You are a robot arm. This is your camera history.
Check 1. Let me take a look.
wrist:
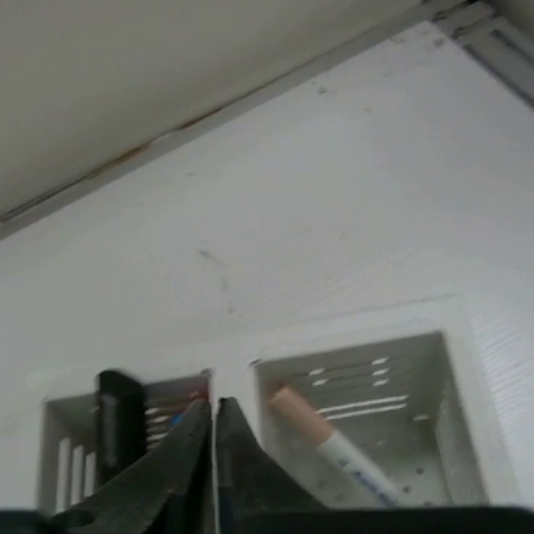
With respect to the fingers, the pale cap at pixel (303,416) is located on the right.
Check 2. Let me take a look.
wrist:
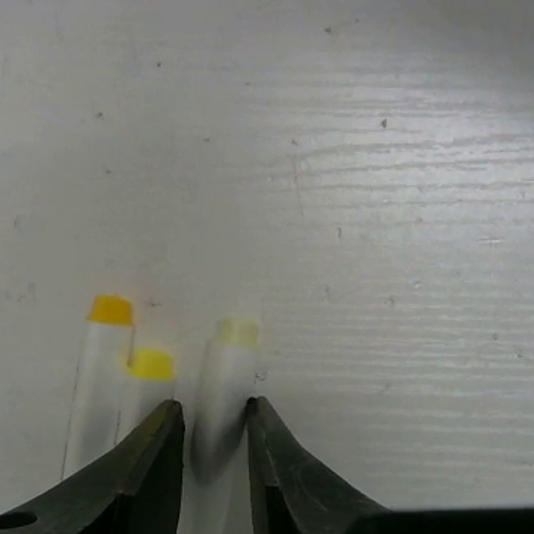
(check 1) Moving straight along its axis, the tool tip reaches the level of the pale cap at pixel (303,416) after 2 inches.
